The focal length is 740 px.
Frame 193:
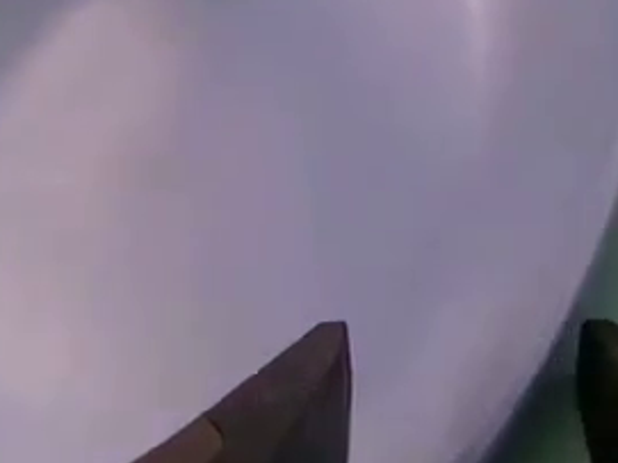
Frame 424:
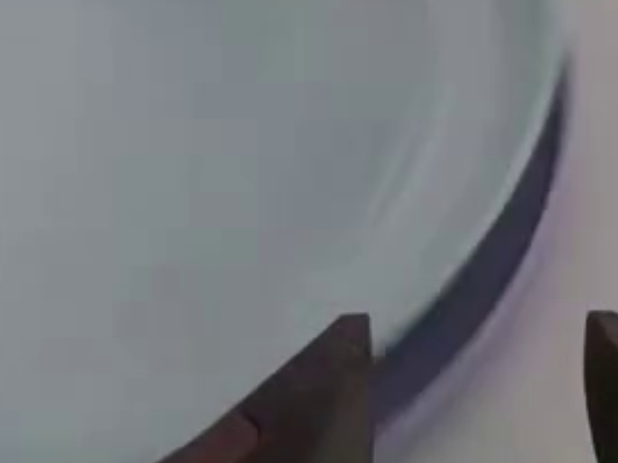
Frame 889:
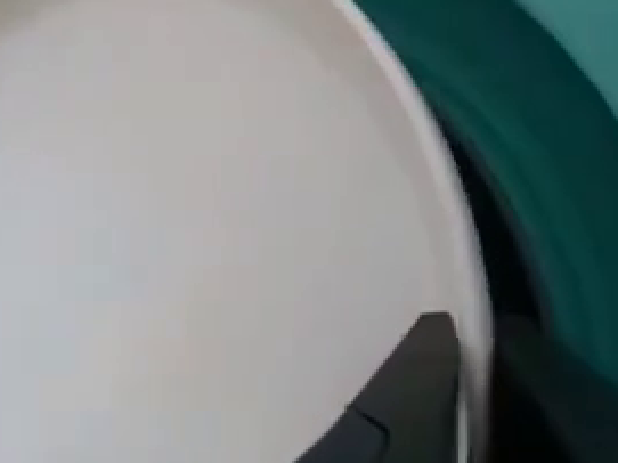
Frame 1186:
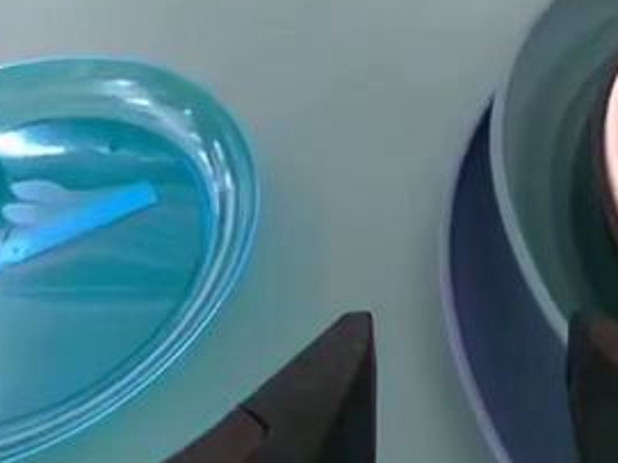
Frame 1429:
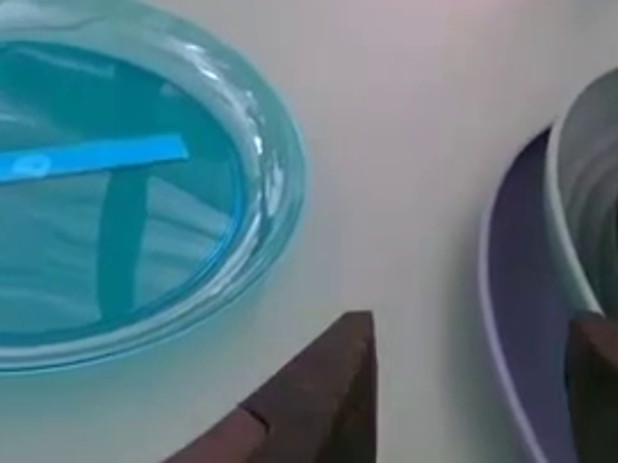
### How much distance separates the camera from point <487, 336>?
19.8 centimeters.

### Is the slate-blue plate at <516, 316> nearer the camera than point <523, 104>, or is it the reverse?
The slate-blue plate at <516, 316>.

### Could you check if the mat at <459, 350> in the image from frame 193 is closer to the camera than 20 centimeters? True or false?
True.

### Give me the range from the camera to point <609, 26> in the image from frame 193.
11.7 centimeters.

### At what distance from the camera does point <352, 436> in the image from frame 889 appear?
6.8 centimeters.

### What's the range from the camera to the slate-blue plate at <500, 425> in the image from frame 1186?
16.5 centimeters.

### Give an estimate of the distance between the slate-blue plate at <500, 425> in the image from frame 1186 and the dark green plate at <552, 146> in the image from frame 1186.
7.7 centimeters.

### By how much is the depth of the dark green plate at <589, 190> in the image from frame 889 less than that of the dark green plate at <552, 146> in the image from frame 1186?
6.4 centimeters.

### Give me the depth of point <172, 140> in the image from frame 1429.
24.4 centimeters.

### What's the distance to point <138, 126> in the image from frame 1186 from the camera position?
26.3 centimeters.

